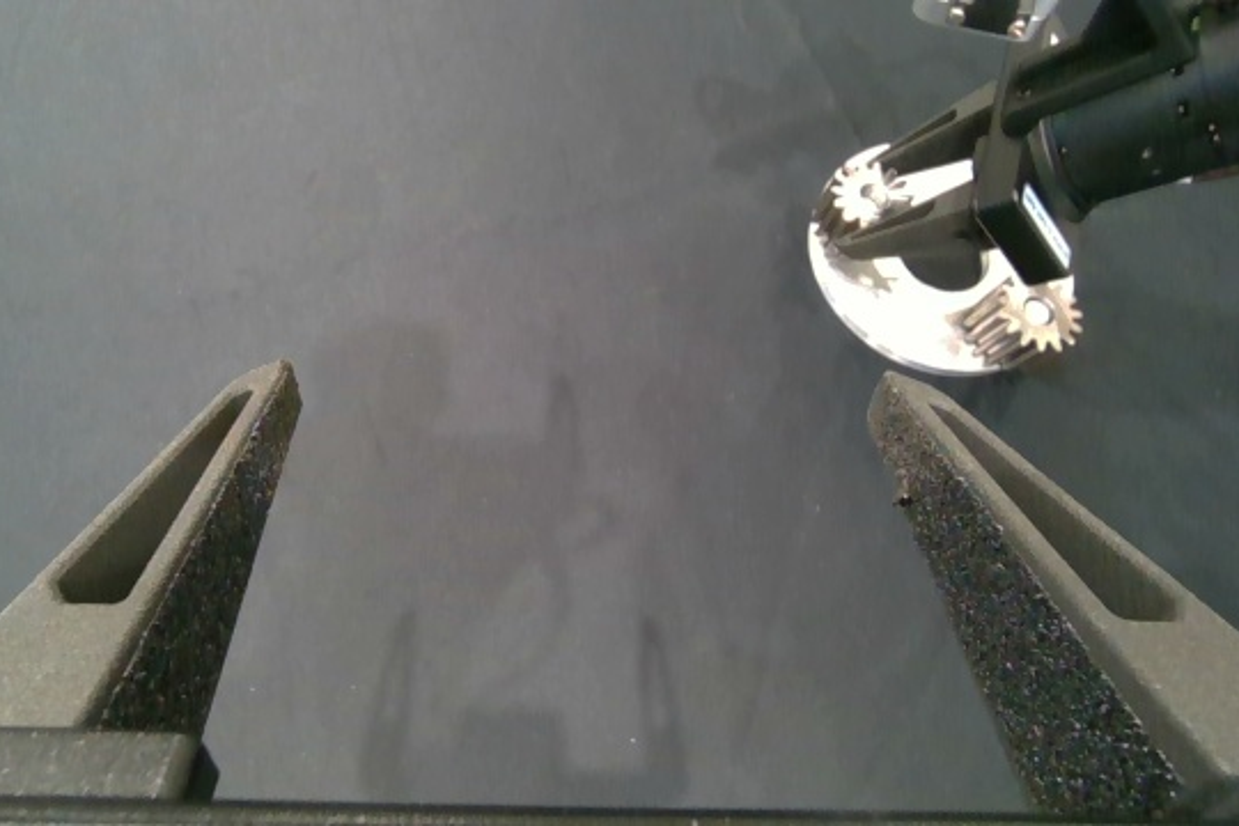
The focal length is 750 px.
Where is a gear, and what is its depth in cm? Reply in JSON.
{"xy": [1019, 324], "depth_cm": 33.6}
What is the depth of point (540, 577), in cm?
32.4
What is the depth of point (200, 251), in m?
0.368
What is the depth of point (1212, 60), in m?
0.237
